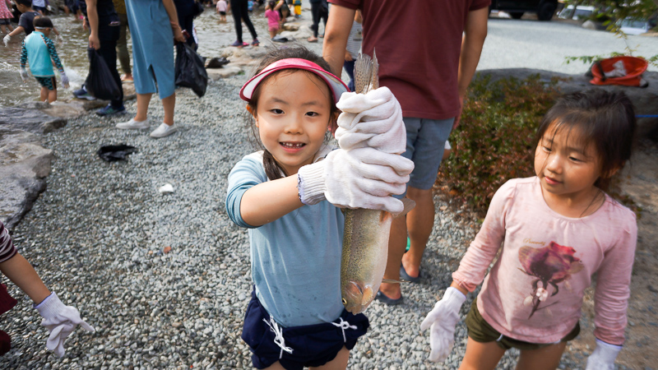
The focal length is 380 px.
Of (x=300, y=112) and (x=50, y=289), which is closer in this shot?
(x=300, y=112)

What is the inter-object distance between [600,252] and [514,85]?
426cm

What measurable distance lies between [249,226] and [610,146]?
152 centimetres

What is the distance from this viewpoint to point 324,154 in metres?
1.56

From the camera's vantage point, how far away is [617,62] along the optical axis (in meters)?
6.15

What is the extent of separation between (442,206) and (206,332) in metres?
2.78

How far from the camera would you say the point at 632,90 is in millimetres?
5703

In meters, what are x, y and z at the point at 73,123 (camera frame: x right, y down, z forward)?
(-4.21, -1.01, 6.22)

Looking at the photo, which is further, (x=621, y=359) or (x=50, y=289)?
(x=50, y=289)

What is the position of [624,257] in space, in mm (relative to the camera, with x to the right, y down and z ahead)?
(1282, 316, 1636)

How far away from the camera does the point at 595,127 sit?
62.7 inches

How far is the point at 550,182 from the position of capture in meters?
1.65

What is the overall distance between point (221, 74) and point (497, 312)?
843cm

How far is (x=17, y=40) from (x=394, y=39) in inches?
591

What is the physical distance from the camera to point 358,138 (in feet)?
3.60

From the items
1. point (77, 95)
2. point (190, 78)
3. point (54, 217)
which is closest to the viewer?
point (54, 217)

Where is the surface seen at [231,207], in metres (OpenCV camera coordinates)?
(-0.35, 0.08, 1.35)

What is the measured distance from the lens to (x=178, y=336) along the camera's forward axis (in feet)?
8.87

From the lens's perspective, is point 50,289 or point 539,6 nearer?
point 50,289

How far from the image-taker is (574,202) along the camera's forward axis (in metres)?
1.72

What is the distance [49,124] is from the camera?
5.96m

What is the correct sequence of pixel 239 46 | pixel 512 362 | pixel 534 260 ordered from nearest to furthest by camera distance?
1. pixel 534 260
2. pixel 512 362
3. pixel 239 46

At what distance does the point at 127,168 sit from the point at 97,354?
9.74ft
